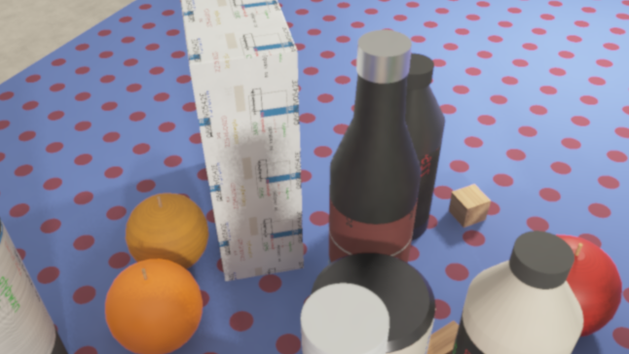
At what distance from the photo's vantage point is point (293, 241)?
499 mm

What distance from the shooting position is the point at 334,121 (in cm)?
68.0

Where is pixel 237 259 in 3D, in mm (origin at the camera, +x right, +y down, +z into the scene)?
(-63, 67, 498)

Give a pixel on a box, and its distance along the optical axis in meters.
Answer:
[245,111], 0.405 meters

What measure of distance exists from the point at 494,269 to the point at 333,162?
0.119 metres

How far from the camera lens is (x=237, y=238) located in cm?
48.2

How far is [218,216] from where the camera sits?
462 mm

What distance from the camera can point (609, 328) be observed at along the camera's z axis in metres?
0.480

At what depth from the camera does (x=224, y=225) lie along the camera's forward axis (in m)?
0.469

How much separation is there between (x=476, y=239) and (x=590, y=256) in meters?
0.117

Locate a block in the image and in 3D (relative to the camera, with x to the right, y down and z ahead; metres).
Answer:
[468,205], at (0.134, 0.025, 0.546)

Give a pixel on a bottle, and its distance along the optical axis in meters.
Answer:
(513, 337), 0.339 meters

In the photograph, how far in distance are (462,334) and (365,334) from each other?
0.188m

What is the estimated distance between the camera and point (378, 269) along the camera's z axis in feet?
1.253

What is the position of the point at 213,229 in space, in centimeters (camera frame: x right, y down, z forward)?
(-9.3, 4.8, 55.9)

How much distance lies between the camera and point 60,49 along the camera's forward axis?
2.654 feet
